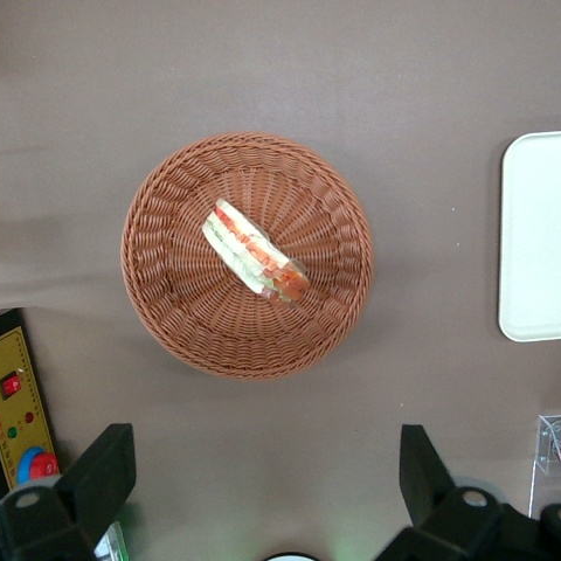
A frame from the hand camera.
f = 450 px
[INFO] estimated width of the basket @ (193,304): 29.1 centimeters
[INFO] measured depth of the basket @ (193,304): 58.4 centimeters
